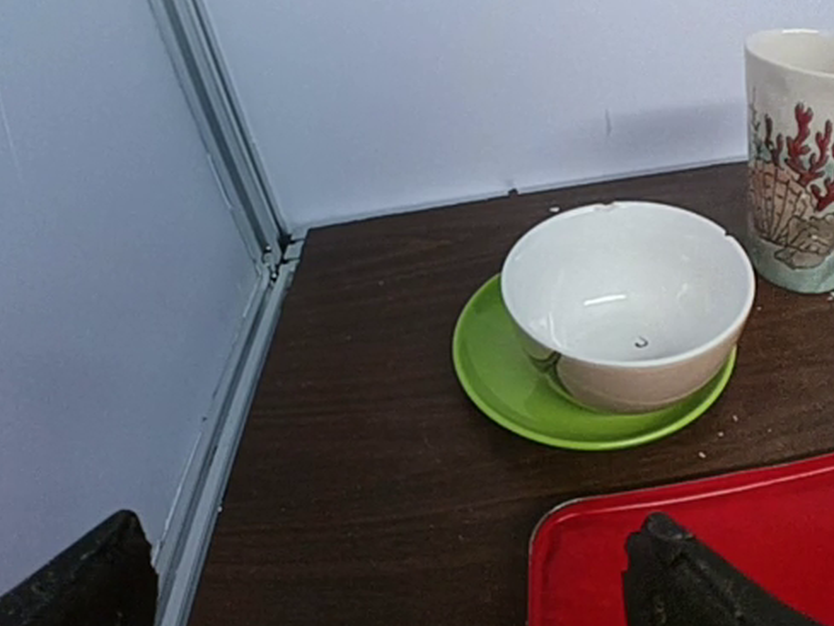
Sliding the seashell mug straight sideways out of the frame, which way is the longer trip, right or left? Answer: left
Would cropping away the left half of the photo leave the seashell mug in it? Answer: yes
